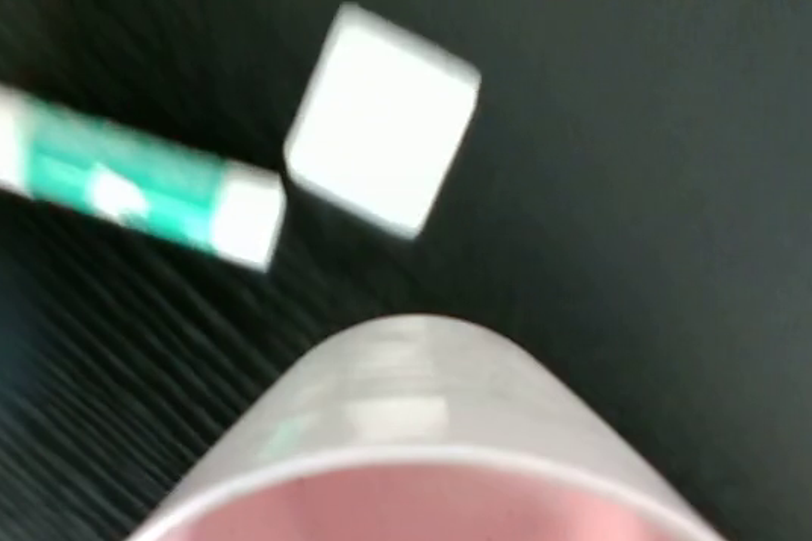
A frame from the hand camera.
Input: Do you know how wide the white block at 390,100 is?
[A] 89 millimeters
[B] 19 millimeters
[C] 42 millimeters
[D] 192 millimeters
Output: [C]
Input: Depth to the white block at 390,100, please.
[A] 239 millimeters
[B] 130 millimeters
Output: [A]
